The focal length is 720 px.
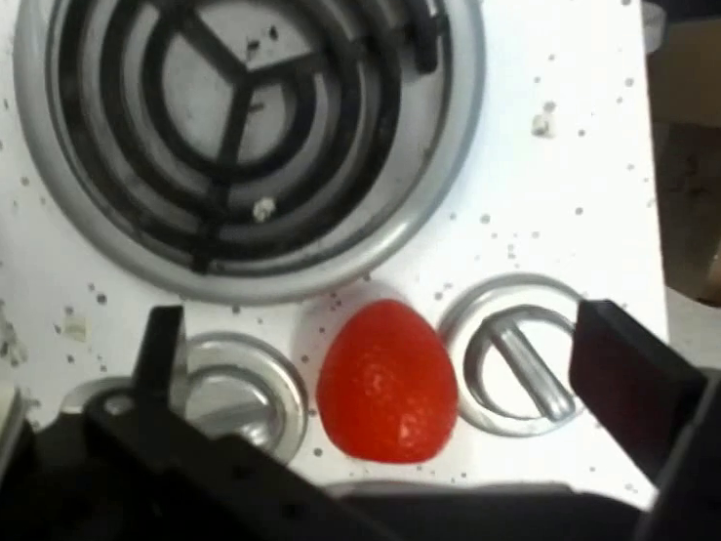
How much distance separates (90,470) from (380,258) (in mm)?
132

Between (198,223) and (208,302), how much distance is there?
2.7 cm

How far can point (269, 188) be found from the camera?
0.726ft

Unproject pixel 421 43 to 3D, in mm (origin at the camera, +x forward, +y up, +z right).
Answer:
(212, 67, 18)

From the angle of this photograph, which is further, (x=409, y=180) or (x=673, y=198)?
(x=673, y=198)

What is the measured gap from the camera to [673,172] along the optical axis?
851 millimetres

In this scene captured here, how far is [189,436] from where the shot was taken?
0.096 meters

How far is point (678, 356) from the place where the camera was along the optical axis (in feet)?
0.459

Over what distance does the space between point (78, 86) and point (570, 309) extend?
6.65 inches

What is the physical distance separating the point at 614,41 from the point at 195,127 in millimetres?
130

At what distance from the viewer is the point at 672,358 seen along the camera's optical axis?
0.456ft

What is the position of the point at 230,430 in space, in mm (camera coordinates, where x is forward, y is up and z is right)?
(230, -52, -42)

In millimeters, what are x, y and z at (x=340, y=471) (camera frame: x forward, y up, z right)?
(252, -70, -7)

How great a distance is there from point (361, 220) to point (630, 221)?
0.087 meters

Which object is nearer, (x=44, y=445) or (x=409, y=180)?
(x=44, y=445)

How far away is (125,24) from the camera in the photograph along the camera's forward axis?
0.658 feet

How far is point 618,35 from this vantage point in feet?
0.745

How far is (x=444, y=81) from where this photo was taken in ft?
0.717

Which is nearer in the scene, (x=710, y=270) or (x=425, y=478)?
(x=425, y=478)

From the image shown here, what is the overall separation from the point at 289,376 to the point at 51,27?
132 mm

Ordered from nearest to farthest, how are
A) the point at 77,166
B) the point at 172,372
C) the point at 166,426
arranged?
the point at 166,426 < the point at 172,372 < the point at 77,166

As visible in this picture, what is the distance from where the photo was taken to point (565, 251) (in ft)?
0.796

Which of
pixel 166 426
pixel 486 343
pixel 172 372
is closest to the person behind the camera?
pixel 166 426
